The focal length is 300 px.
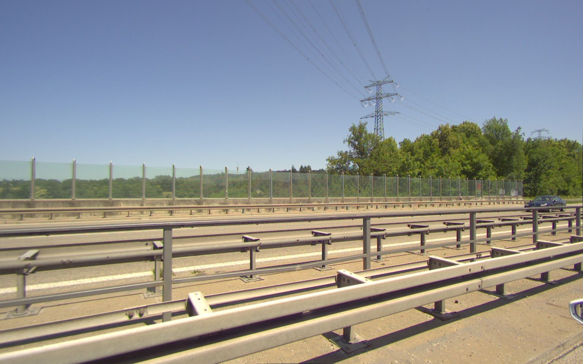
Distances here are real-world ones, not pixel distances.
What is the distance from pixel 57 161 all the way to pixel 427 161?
47.8m

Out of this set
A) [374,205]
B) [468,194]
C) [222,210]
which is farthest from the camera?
[468,194]

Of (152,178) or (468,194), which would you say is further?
(468,194)

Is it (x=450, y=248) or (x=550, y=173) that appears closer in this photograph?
(x=450, y=248)

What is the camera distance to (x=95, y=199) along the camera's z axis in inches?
771

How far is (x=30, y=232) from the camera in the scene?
11121mm

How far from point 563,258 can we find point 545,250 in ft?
2.23

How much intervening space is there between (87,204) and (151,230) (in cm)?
1089

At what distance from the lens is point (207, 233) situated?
11059mm

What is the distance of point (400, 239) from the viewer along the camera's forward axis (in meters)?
9.11

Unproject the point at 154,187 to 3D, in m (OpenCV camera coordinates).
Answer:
(-10.08, 0.20, 21.66)

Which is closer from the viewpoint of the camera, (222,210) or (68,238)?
(68,238)

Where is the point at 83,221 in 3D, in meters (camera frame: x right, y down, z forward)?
(-11.24, 1.93, 15.97)

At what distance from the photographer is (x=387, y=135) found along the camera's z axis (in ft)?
228

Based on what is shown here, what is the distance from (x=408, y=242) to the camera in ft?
28.5

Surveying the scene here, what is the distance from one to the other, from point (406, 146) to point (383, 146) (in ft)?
22.7

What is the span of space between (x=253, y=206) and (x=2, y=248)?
16994 millimetres

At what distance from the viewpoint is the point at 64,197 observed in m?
18.9

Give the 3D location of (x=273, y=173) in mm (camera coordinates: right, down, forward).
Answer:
(-1797, -894, 26306)

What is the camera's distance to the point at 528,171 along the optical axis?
5582cm

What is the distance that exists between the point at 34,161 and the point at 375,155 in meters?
53.4

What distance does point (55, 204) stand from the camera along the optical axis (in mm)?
18536

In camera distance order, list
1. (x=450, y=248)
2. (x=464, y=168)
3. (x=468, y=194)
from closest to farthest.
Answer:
1. (x=450, y=248)
2. (x=468, y=194)
3. (x=464, y=168)
